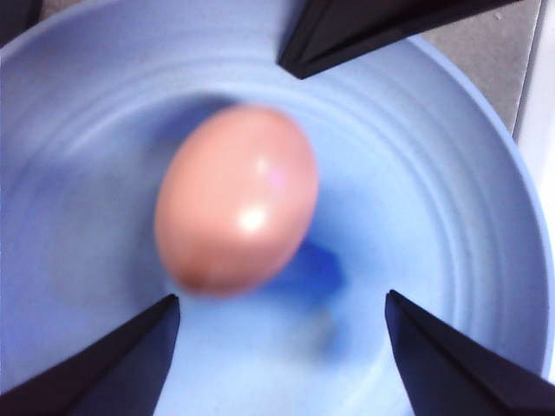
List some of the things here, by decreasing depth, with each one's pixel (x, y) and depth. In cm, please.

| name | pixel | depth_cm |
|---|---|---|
| blue bowl | [426, 195] | 16.7 |
| brown egg | [237, 200] | 14.0 |

